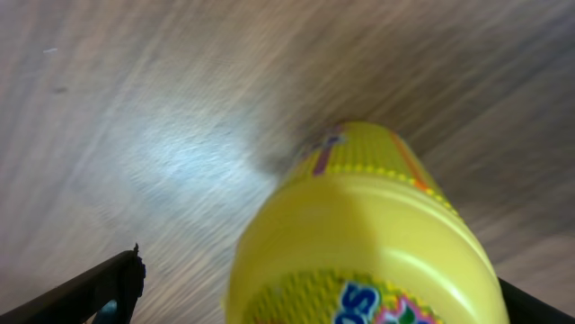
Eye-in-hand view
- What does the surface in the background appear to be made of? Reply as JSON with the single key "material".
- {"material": "wood or a wood-look finish"}
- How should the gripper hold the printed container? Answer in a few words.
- Gently, by its sides, without crushing it.
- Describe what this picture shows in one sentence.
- A yellow container with colourful printing is seen close up between dark gripper fingers, with a blurry brown wood-look surface behind it.
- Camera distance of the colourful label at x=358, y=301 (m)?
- The colourful label at x=358, y=301 sits about 0.05 m away.
